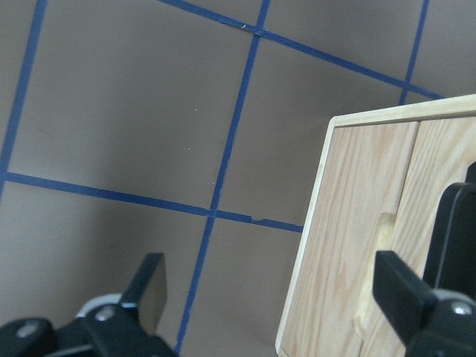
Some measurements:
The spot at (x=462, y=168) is 22 centimeters above the work surface.
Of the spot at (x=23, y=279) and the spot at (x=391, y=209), the spot at (x=23, y=279) is lower.
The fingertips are 28 centimeters off the work surface.
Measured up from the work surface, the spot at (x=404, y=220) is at 17 centimeters.
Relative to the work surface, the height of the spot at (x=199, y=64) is 0 centimeters.
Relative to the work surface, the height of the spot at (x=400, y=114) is 13 centimeters.
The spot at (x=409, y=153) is 16 centimeters above the work surface.
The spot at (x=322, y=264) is 6 centimeters above the work surface.
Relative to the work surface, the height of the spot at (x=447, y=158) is 20 centimeters.
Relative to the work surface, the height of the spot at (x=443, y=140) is 19 centimeters.
